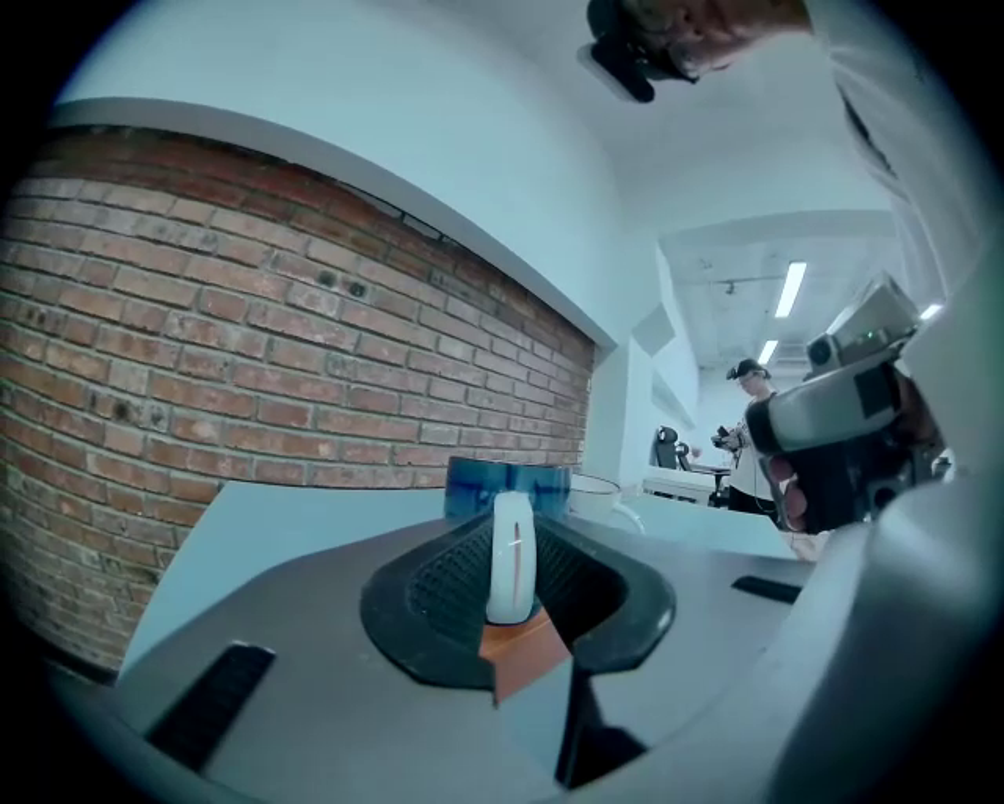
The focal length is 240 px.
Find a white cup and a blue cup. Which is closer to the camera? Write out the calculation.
White cup: at (513, 537), depth ≈ 9.6 cm
Blue cup: at (472, 481), depth ≈ 11.8 cm
Depths: 9.6 < 11.8
Answer: white cup
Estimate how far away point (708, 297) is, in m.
2.409
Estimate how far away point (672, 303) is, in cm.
110.0
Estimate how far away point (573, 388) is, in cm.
102.6
